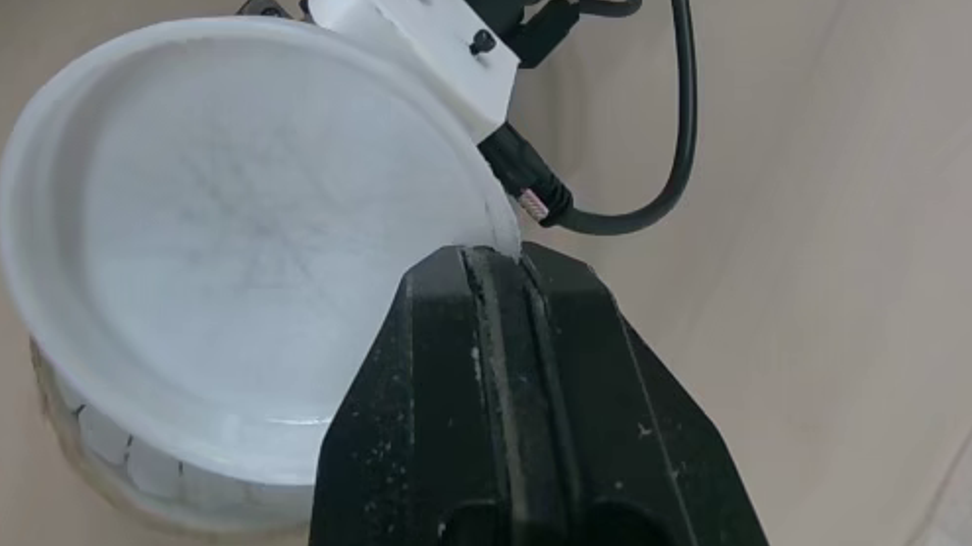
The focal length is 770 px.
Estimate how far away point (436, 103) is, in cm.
10.1
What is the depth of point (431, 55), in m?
0.157
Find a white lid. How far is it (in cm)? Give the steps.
Pixel: (222, 189)
Edges: (80, 393), (379, 57)
Apparent size = √((379 − 80)² + (393 − 57)²) = 450 px
Real size ≈ 6.1 cm
Depth = focal length × real size ÷ apparent size = 770 × 6.1 ÷ 450 = 10.4 cm
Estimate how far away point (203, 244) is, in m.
0.109
